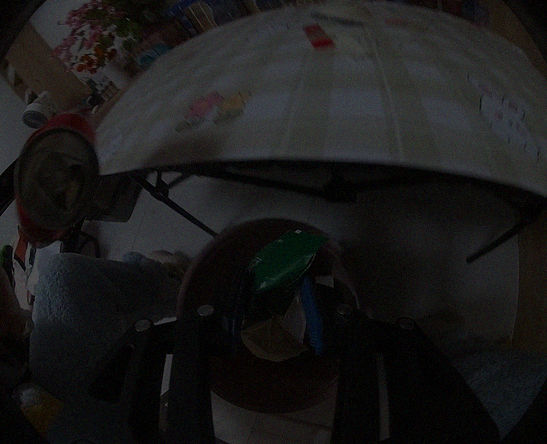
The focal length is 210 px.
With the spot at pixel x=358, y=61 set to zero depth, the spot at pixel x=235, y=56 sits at 3 in.
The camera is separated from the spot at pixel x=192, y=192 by 33 in.
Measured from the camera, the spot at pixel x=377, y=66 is 5 in away.
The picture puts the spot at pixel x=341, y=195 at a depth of 12 in.
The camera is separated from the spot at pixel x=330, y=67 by 6 in.
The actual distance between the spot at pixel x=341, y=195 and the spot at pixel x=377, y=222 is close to 13 in.
